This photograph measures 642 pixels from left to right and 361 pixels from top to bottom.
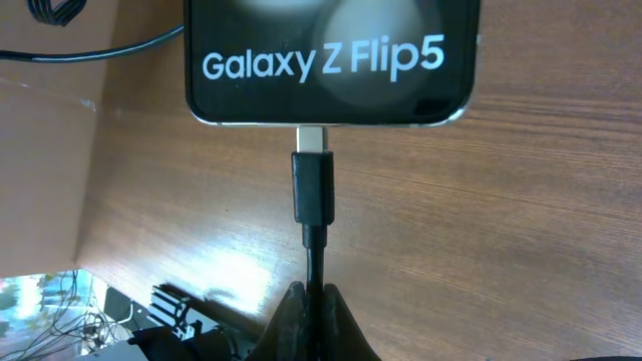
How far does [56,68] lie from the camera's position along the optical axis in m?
0.715

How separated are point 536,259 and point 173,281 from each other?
0.557 m

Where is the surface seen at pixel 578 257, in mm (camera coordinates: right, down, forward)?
(239, 71, 296)

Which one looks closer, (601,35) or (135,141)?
(601,35)

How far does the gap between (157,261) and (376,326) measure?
0.437 m

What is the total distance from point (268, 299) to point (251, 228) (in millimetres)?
108

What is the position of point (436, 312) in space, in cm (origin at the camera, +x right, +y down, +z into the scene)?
(13.0, 14.5, 35.4)

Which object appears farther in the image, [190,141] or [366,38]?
[190,141]

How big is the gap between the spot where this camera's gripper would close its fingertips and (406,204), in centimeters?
30.6

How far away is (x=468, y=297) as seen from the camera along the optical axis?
0.339 m

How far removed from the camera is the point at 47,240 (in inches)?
29.25

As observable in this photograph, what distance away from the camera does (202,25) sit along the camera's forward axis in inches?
3.37

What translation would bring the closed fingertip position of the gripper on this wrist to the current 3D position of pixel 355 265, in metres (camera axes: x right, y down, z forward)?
(0.047, 0.072, 0.313)

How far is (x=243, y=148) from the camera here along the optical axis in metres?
0.528

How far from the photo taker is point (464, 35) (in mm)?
65

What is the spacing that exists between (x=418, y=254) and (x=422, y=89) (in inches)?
13.07

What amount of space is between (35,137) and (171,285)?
1.520 feet

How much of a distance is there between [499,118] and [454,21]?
32.2 centimetres

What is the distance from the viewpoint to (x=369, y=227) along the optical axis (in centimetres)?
40.3

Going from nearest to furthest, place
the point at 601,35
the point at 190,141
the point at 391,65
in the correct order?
the point at 391,65 → the point at 601,35 → the point at 190,141

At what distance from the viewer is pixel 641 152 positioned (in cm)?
28.1

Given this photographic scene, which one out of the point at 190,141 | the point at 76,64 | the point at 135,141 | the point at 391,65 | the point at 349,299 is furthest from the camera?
the point at 76,64

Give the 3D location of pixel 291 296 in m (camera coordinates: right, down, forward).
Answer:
(-0.007, 0.029, 0.081)

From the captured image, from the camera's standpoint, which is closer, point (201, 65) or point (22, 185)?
point (201, 65)

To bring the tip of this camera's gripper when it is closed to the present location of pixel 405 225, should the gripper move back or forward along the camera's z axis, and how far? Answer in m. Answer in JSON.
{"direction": "forward", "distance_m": 0.286}

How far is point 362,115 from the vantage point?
74mm

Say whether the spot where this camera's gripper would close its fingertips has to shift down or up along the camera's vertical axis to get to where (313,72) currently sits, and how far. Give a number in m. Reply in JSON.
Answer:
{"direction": "up", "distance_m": 0.060}
